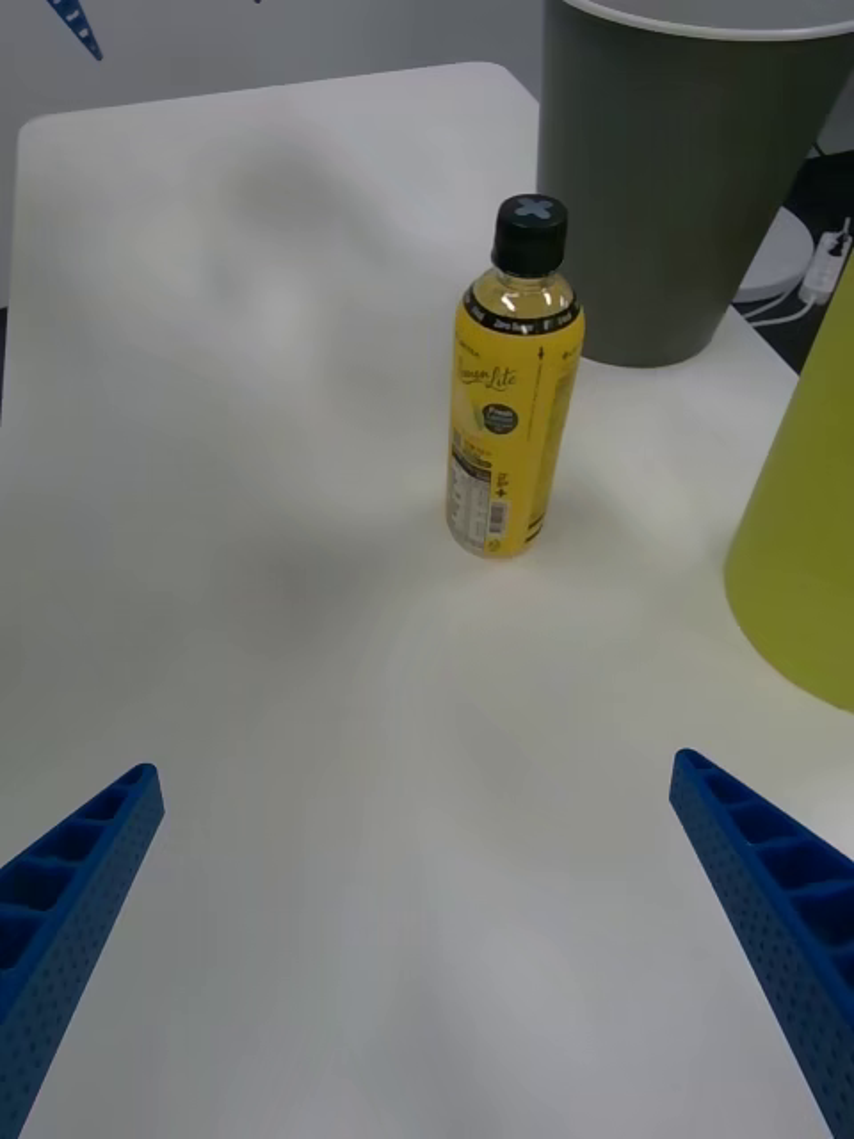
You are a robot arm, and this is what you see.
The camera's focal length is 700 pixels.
Tell me the width of the plastic bottle in the real world. Use centimeters. 6.0 cm or so.
How far into the scene is the gray bin at 684,180, counting from the camera? Use centimeters. It's 42.2 cm away.
Guess how far the plastic bottle is from the lens. Use centimeters. 33.4 cm or so.
